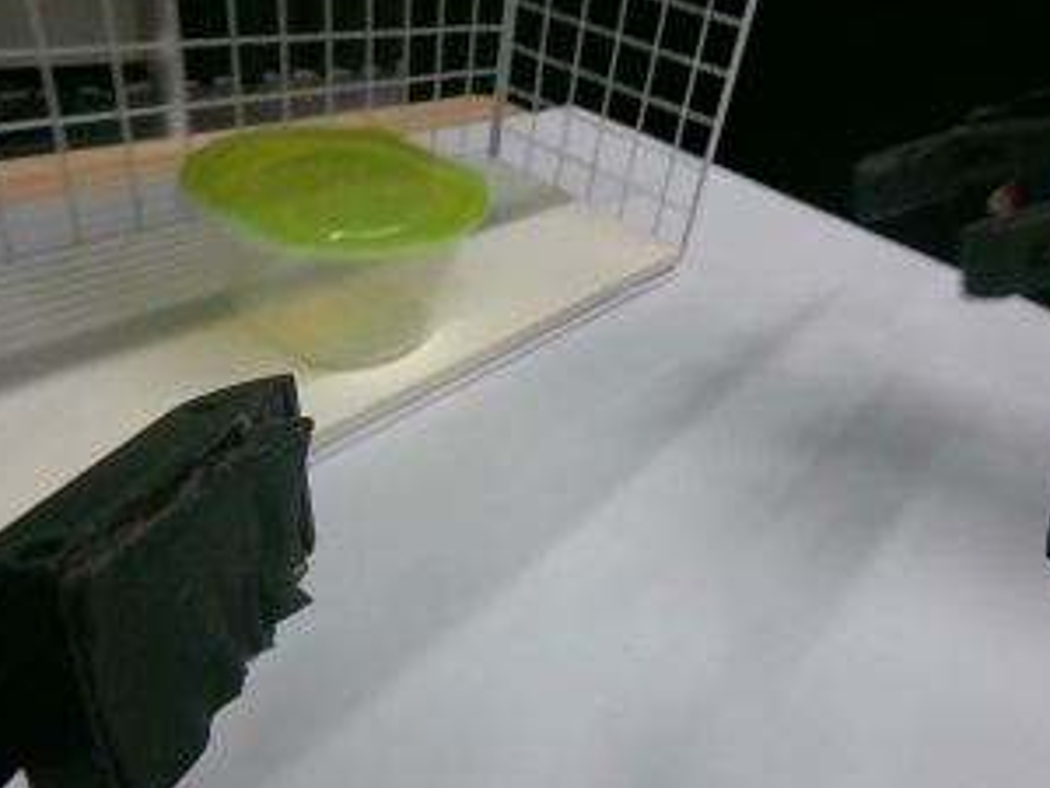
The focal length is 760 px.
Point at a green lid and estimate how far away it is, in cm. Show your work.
Position in the image: (334, 190)
Opposite edges: (183, 190), (484, 190)
Size in pixels = 484 − 183 = 301 px
Actual size ≈ 10.6 cm
Distance from the camera = focal length × actual size / size in pixels = 760 × 10.6 / 301 = 26.8 cm
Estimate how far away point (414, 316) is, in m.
0.295
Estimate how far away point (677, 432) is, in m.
0.331
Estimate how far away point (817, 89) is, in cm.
71.1
